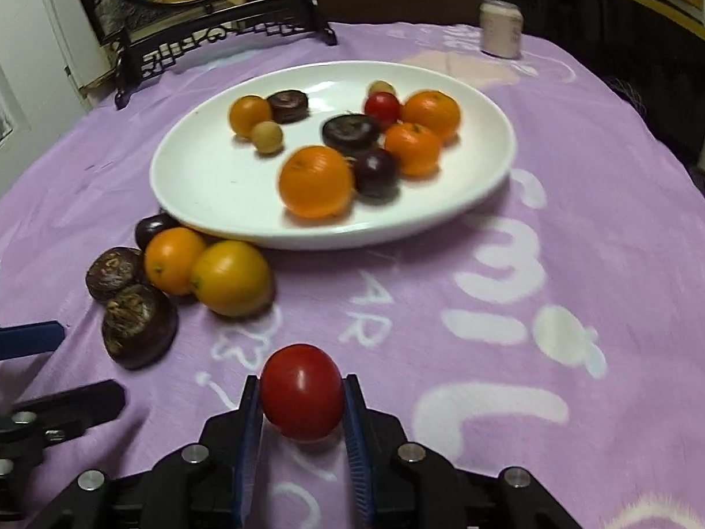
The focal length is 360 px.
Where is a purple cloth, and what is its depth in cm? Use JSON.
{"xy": [568, 278], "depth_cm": 15.1}
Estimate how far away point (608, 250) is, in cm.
15.4
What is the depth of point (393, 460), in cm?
7.5
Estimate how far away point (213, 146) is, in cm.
27.3
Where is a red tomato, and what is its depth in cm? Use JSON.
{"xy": [301, 390], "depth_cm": 10.8}
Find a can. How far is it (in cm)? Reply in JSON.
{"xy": [500, 29], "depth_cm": 34.2}
